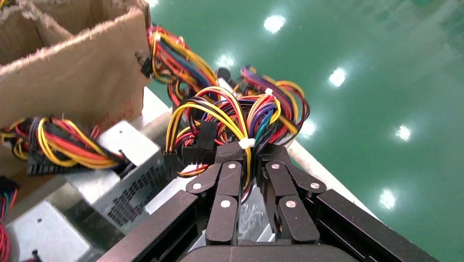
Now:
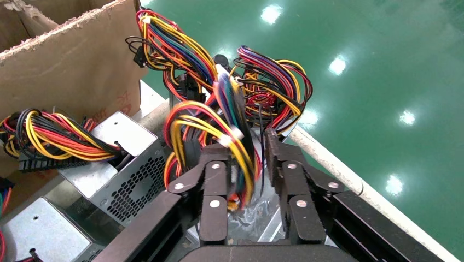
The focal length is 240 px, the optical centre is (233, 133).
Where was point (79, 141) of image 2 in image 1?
[85, 148]
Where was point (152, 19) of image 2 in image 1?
[162, 37]
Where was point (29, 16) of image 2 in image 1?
[45, 26]
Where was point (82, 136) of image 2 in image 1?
[88, 144]
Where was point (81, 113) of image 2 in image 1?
[86, 118]
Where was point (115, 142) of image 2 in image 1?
[119, 150]
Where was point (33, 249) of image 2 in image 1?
[36, 251]
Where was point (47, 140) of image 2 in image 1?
[56, 146]
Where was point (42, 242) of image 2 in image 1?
[44, 244]
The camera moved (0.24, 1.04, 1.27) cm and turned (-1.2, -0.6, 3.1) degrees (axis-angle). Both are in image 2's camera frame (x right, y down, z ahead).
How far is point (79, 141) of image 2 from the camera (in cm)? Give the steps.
Match in image 1: (85, 148)
Lens distortion: small
Without the rotation = (85, 148) rotated by (1.2, 0.6, -3.1) degrees = (90, 151)
Shift in x = 90 - 79 = 11 px
Pixels from centre = 90 - 233 = -143 px
Depth = (focal length * move right - pixels from centre * move ahead) / shift = (240 * 0.24 - (-143) * 1.27) / 11 = (57.6 - (-181.61)) / 11 = 239.21 / 11 = 21.7 cm
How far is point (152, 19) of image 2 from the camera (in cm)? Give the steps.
Match in image 1: (162, 37)
Lens distortion: small
Without the rotation = (162, 37) rotated by (1.2, 0.6, -3.1) degrees = (159, 35)
Shift in y = 35 - 19 = 16 px
Pixels from centre = 35 - 133 = -98 px
Depth = (focal length * move down - pixels from centre * move ahead) / shift = (240 * 1.04 - (-98) * 1.27) / 16 = (249.6 - (-124.46)) / 16 = 374.06 / 16 = 23.4 cm
